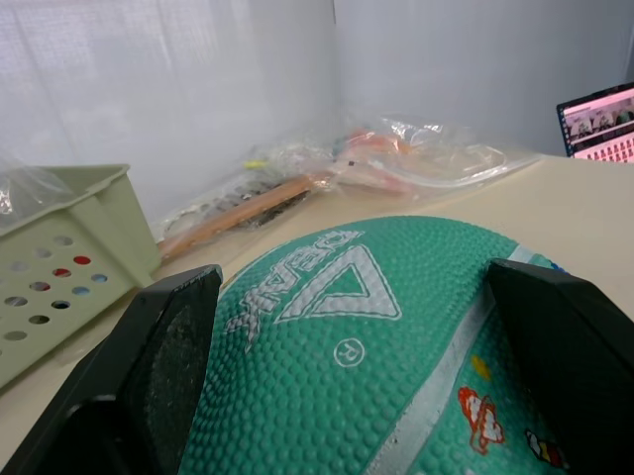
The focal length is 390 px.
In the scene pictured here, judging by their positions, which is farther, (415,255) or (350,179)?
(350,179)

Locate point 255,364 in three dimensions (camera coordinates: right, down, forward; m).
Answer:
(-0.012, 0.027, 0.083)

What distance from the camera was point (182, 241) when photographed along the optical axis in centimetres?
45.1

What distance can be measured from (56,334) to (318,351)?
0.323m

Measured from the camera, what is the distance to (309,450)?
67 mm

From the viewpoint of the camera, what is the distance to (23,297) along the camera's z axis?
296mm

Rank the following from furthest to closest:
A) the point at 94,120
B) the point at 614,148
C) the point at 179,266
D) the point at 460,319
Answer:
the point at 614,148
the point at 94,120
the point at 179,266
the point at 460,319

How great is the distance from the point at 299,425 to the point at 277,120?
783 millimetres

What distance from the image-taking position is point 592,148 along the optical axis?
2.891 ft

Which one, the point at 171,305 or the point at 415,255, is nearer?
the point at 171,305

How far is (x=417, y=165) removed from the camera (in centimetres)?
54.1

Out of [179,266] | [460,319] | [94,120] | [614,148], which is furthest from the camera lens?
[614,148]

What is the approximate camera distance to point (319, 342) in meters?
0.081

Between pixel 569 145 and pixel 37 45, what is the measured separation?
1001 mm

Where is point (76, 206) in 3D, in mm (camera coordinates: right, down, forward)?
(-194, -25, 318)

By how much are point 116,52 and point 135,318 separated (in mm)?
633

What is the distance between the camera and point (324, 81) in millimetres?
865

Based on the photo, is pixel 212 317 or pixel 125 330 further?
pixel 212 317

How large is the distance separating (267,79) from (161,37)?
21.5cm

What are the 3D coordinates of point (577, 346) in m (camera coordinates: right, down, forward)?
(0.046, 0.019, 0.066)

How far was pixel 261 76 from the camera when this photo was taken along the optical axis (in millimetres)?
754

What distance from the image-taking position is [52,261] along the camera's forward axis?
1.022 feet

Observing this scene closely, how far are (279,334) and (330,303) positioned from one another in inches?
0.52
